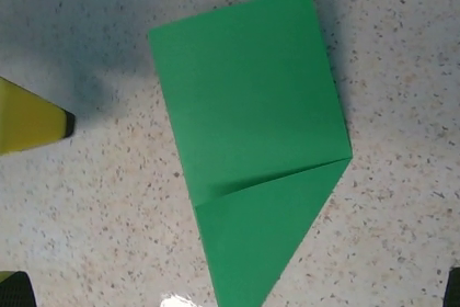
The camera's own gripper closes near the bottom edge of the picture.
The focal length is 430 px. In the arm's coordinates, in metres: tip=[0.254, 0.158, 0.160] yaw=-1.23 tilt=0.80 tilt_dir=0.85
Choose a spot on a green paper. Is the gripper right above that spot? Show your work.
Green paper: at (255, 110)
Where the gripper would land: (369, 255)
Error right in the picture ~ -0.051 m
Error up in the picture ~ 0.078 m
Picture right, in the arm's axes = (cos(yaw), sin(yaw)) = (cos(-1.23), sin(-1.23)) = (0.334, -0.942)
Picture up, in the arm's axes = (-sin(yaw), cos(yaw)) = (0.942, 0.334)
Move = error right * picture right + error up * picture up = -0.051 * (0.334, -0.942) + 0.078 * (0.942, 0.334) = (0.056, 0.074) m
New position = tip + move = (0.254, 0.158) + (0.056, 0.074) = (0.310, 0.232) m
Distance to move = sqrt(0.056**2 + 0.074**2) = 0.093 m
Lined up (within 0.02 m)? 0.093 >= 0.02, so no
